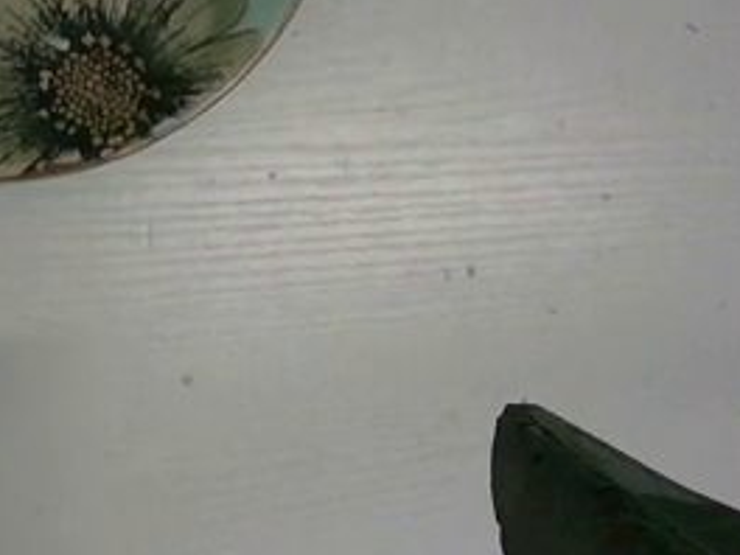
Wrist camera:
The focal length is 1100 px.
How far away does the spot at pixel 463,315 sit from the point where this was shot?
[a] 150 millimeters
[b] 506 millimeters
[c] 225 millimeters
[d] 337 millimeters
d
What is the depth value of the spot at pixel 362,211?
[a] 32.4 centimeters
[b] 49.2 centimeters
a
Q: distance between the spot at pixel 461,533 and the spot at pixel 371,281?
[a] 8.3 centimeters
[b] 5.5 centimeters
a
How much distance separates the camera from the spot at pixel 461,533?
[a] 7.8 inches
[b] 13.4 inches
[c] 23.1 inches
b
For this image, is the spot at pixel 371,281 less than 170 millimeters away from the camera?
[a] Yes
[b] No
b
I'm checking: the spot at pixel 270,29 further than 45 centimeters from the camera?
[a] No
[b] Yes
a
